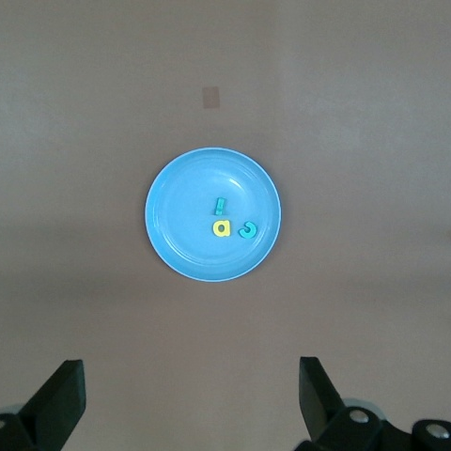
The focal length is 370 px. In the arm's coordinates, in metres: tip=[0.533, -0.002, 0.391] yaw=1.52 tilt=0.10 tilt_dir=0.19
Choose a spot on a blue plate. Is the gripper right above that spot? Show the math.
Blue plate: pixel (212, 206)
Going straight down, the gripper lands at: (204, 223)
Offset right in the image ≈ 0.014 m
Offset up in the image ≈ 0.026 m
Image right, in the arm's axes = (cos(yaw), sin(yaw)) = (cos(1.52), sin(1.52)) = (0.051, 0.999)
Image up, in the arm's axes = (-sin(yaw), cos(yaw)) = (-0.999, 0.051)
Move = offset right × image right + offset up × image up = 0.014 × (0.051, 0.999) + 0.026 × (-0.999, 0.051) = (-0.025, 0.015) m
Goal = tip + move = (0.533, -0.002) + (-0.025, 0.015) = (0.508, 0.013) m
Length of the move = √((-0.025)² + 0.015²) = 0.029 m
Lined up (within 0.02 m)? 0.029 ≥ 0.02, so no
